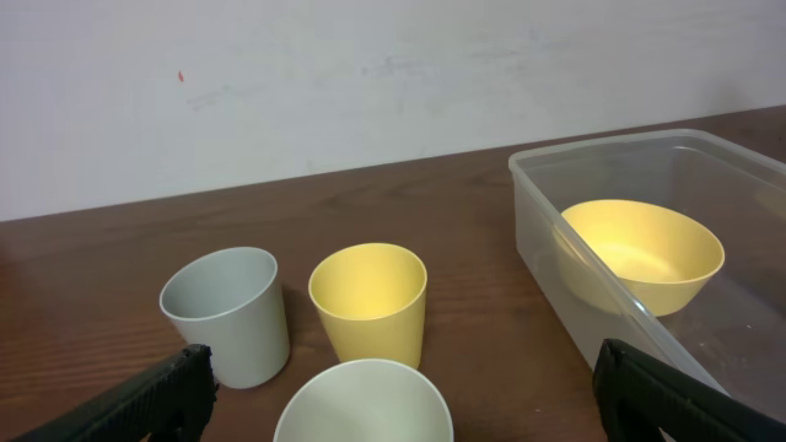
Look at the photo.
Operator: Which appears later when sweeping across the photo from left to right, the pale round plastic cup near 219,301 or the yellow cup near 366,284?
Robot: The yellow cup
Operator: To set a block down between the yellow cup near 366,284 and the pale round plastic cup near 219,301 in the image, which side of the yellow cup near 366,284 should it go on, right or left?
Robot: Left
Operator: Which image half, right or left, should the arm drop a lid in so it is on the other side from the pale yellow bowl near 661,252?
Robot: Left
